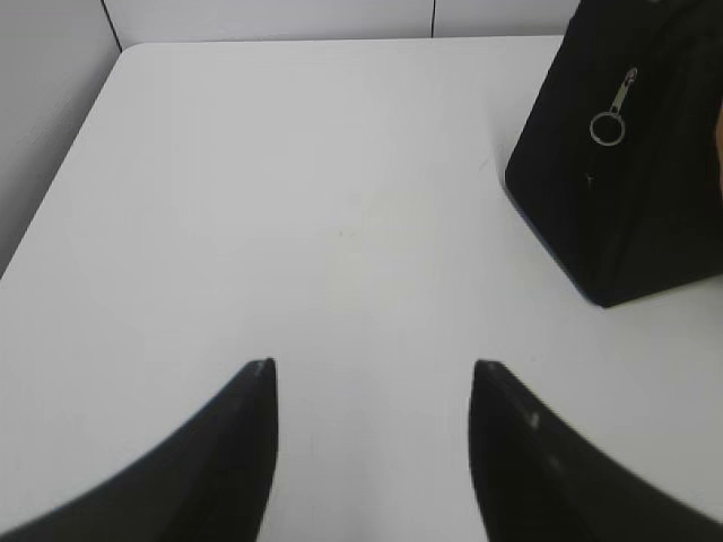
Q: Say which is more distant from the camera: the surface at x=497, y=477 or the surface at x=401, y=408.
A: The surface at x=401, y=408
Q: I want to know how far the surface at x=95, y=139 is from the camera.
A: 0.520 m
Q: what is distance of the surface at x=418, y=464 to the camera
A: 0.309 m
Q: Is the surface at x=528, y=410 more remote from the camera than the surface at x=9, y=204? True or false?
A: False
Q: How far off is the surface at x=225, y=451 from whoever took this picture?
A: 0.082 m
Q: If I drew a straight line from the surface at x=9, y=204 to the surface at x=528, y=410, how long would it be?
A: 0.488 m
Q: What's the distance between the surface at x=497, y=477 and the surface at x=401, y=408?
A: 0.239 m
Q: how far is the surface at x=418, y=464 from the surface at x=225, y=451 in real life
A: 0.248 m
